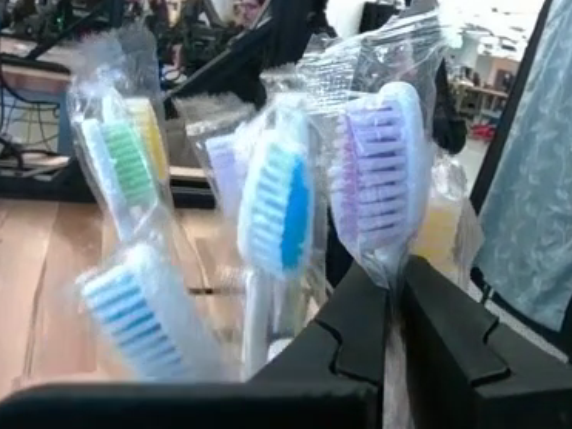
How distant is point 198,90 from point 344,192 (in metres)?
0.54

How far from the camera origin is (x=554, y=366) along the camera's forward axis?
5.9 centimetres

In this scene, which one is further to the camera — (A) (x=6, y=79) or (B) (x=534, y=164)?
(B) (x=534, y=164)

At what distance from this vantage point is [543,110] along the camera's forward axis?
7.377ft

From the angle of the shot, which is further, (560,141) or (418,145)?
(560,141)

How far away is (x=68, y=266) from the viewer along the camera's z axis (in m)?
0.47

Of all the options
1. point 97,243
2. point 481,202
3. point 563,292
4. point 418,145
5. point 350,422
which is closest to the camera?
point 350,422

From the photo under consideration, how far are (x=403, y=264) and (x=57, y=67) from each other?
1.81 metres

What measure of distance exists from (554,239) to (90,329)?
221.8 centimetres

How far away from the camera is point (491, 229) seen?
2.52m

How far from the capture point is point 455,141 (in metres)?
0.71

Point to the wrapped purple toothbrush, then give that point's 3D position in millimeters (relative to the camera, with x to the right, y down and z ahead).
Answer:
(381,173), at (18, -8, 92)

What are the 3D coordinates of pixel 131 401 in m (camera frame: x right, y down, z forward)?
(-0.011, 0.013, 0.037)

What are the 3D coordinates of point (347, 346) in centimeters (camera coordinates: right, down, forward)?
(0.8, 1.8, 6.7)

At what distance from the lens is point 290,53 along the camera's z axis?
614 mm

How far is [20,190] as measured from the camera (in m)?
0.59

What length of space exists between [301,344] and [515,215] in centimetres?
256.6

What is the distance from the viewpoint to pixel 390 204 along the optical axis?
0.302 feet
